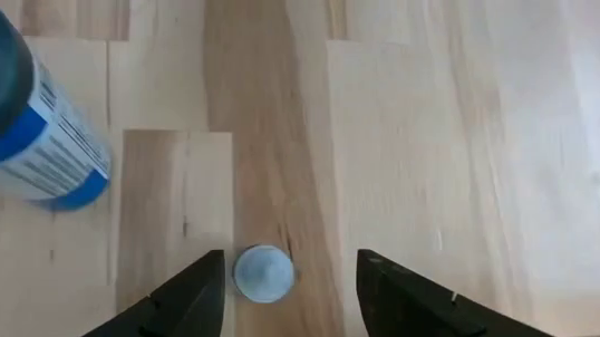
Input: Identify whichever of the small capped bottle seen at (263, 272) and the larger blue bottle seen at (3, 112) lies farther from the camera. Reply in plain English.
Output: The small capped bottle lies farther out.
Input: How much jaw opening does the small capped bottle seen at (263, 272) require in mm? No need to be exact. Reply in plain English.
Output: Somewhere near 24mm.
